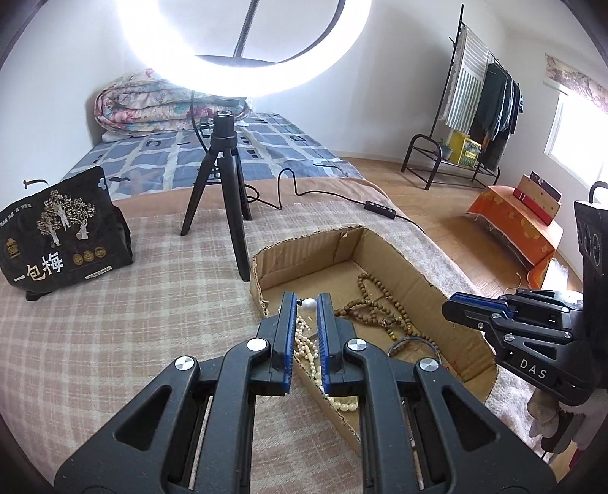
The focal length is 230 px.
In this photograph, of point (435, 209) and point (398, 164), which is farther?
point (398, 164)

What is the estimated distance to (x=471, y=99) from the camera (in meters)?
1.336

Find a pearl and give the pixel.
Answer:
[309,304]

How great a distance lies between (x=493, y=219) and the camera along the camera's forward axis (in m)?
1.198

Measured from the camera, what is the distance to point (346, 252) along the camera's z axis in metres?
0.322

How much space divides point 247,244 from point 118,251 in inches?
7.47

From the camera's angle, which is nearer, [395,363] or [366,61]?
[395,363]

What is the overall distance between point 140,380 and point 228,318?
0.123 m

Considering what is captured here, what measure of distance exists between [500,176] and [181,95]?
3269mm

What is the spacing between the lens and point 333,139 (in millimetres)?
1702

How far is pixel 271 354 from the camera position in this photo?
0.077 m

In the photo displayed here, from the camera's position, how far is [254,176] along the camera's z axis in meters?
0.546

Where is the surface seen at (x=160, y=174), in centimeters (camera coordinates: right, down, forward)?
(-36.6, -16.6, 49.7)

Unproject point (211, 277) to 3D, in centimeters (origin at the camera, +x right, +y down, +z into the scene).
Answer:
(-11.9, 4.8, 27.9)

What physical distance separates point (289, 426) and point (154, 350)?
0.501 feet

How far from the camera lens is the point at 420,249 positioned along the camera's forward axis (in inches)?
15.64

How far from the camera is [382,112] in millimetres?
1663

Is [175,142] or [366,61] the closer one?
[175,142]
